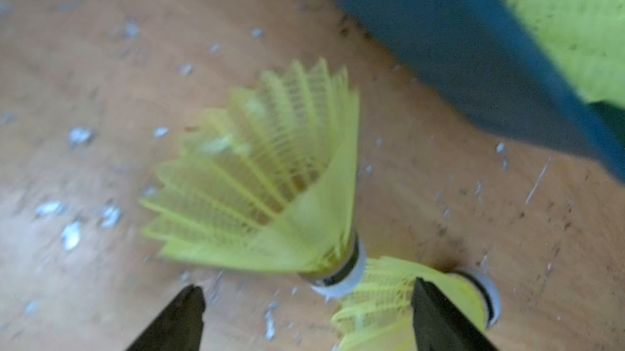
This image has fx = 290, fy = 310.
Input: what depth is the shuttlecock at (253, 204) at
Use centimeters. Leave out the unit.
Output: 11.3
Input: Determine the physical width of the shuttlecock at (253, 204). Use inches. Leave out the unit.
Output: 3.1
